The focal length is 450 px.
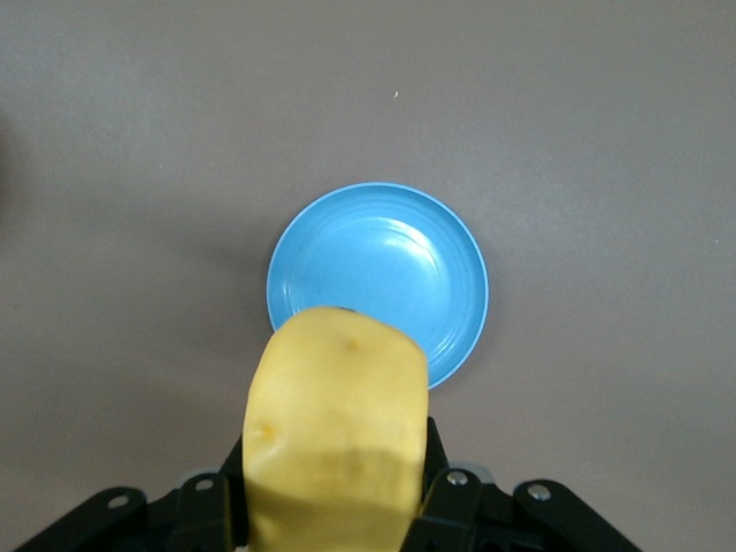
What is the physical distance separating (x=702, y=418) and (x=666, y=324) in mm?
90

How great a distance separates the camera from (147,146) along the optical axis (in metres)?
0.399

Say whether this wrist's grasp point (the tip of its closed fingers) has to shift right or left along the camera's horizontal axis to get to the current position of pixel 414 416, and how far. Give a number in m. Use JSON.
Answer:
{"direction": "right", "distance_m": 0.023}

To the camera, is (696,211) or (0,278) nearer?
(696,211)

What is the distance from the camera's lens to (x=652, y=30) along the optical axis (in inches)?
14.31

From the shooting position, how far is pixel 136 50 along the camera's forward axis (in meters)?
0.391

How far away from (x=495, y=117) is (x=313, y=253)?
195mm

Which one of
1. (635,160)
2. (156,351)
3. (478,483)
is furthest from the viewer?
(156,351)

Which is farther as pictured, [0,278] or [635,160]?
[0,278]

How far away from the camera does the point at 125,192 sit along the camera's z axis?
0.404 metres

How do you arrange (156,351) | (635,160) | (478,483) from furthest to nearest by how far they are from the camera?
(156,351) → (635,160) → (478,483)

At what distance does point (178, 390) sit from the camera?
418 millimetres

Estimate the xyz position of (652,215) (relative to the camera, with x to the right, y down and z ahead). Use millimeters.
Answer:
(240, -53, 377)

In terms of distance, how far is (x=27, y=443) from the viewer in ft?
1.420

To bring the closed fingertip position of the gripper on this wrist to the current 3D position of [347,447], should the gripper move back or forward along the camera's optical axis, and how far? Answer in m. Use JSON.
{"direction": "back", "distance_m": 0.046}

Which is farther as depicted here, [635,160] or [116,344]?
[116,344]

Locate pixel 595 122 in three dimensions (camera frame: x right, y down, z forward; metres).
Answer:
(0.189, -0.131, 0.373)

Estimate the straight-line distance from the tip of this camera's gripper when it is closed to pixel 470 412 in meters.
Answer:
0.266

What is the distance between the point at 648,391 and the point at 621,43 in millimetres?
299

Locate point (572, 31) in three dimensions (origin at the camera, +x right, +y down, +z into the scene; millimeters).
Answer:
(168, -205, 367)

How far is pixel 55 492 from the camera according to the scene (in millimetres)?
436

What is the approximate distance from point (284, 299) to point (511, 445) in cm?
24.4

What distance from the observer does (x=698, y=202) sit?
373 millimetres

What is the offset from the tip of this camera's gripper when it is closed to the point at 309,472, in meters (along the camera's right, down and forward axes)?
(-0.005, -0.008, -0.047)

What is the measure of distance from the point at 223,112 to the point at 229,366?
23.0 cm

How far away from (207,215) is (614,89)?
0.368 m

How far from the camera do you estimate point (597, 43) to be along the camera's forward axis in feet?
1.204
